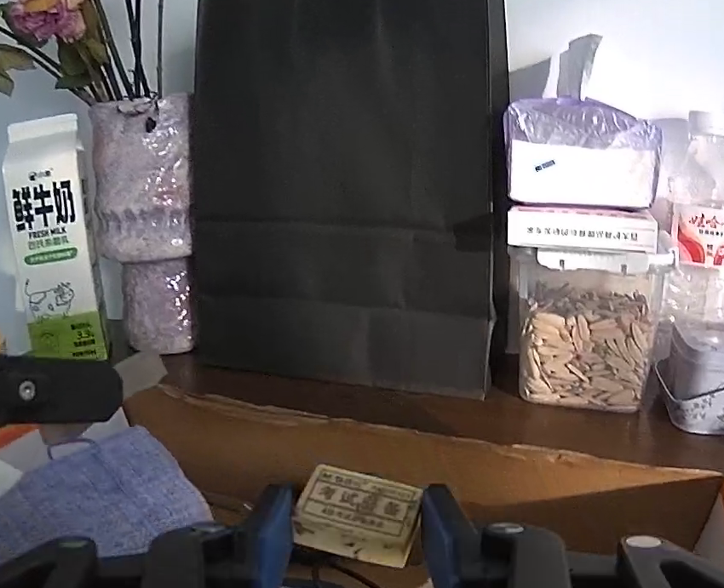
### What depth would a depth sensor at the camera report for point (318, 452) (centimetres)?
29.6cm.

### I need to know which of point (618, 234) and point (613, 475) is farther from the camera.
Point (618, 234).

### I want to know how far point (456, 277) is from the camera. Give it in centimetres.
45.8cm.

